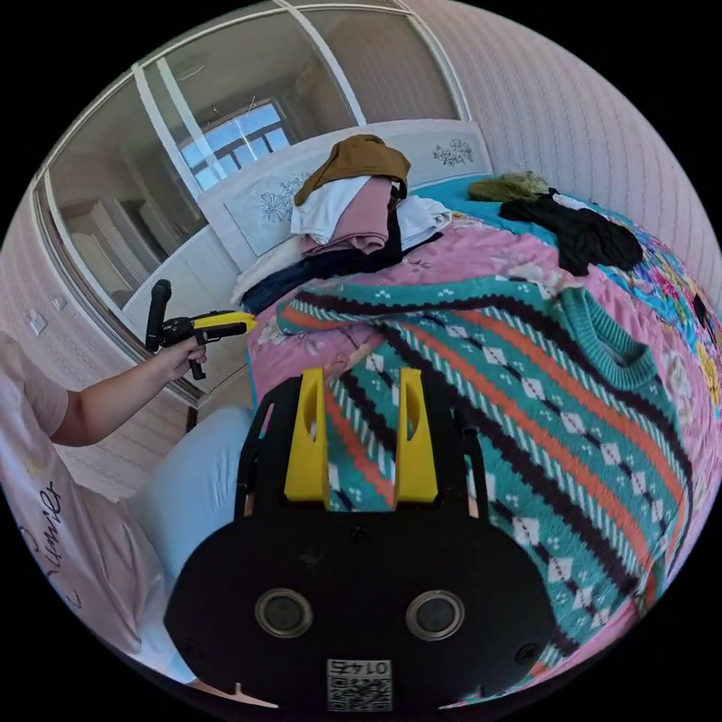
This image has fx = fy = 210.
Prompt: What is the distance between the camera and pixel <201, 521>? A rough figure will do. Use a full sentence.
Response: From the lens, pixel <201, 521> is about 256 mm away.

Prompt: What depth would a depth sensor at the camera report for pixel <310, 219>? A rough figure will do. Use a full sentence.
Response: In this image, the depth of pixel <310, 219> is roughly 428 mm.

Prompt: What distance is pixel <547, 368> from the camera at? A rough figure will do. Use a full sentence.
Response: In this image, the depth of pixel <547, 368> is roughly 217 mm.

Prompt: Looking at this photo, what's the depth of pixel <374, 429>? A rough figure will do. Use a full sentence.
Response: Pixel <374, 429> is at a depth of 250 mm.

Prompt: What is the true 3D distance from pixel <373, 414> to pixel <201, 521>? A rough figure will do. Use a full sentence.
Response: The real-world distance between pixel <373, 414> and pixel <201, 521> is approximately 372 mm.

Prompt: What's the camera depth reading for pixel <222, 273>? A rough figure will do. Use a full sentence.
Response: From the lens, pixel <222, 273> is about 955 mm away.

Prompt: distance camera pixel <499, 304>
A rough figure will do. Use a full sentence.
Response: By my estimate, pixel <499, 304> is 280 mm from the camera.

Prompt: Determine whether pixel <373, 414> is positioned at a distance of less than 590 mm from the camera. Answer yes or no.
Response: yes

